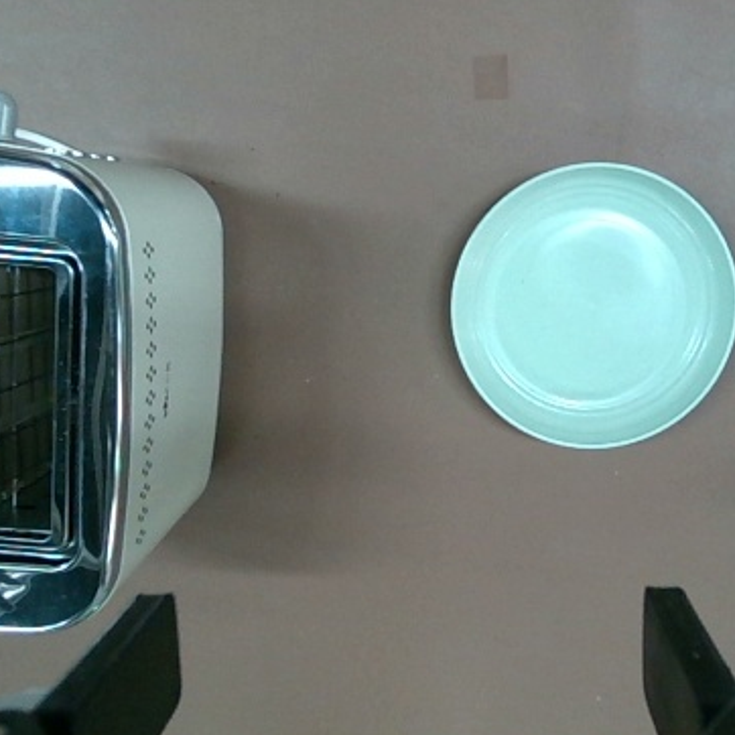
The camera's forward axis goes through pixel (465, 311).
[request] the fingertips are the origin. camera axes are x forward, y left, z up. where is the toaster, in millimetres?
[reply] (213, 176, 85)
